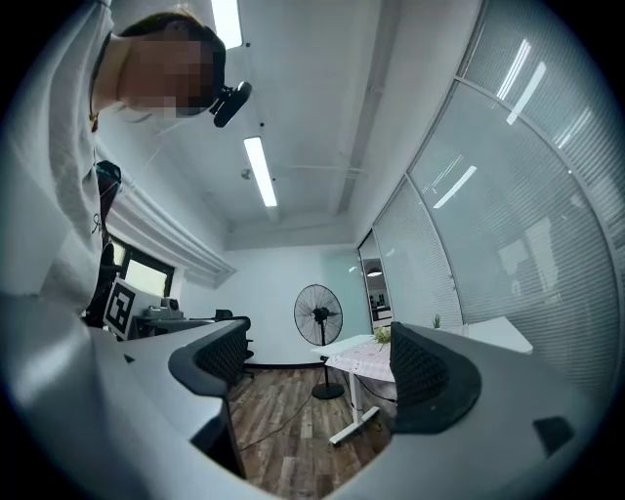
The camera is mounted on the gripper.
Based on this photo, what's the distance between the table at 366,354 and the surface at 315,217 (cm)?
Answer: 321.8 centimetres
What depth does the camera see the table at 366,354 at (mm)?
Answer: 736 millimetres
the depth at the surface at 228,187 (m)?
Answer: 2.499 metres
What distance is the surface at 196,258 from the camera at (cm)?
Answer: 225.4 centimetres
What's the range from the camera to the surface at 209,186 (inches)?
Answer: 93.0 inches
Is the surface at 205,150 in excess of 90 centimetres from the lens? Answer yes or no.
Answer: yes
